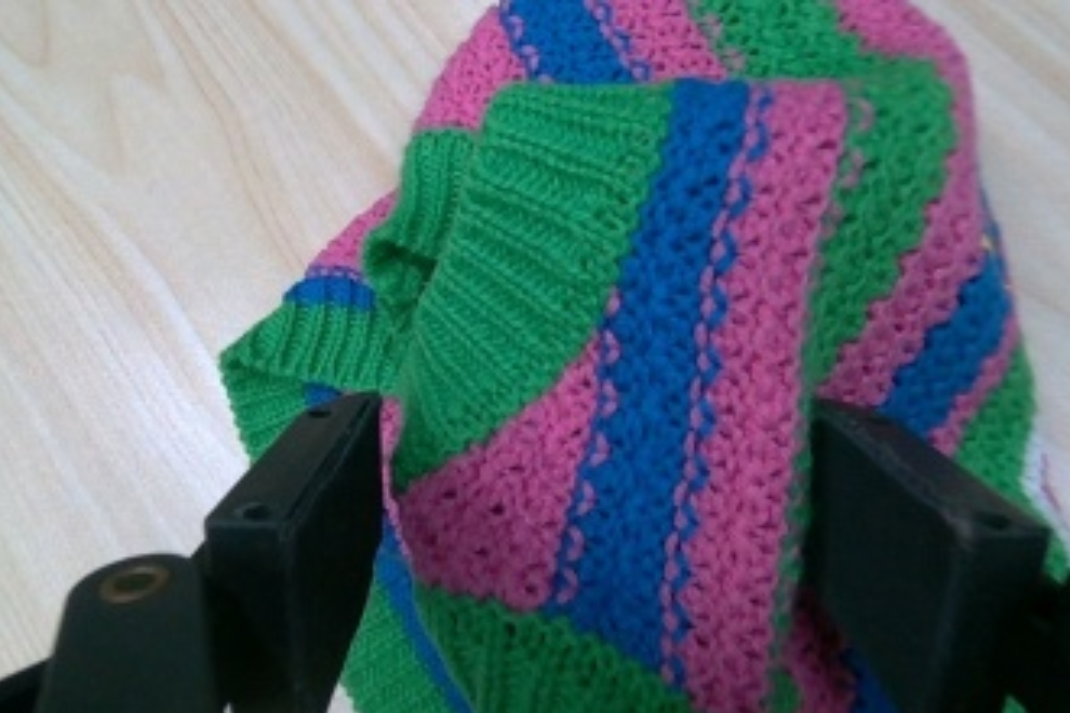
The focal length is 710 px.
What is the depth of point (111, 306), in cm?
17.0
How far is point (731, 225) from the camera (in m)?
0.082
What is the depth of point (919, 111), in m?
0.085
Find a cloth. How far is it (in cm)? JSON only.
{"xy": [643, 325], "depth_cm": 8.5}
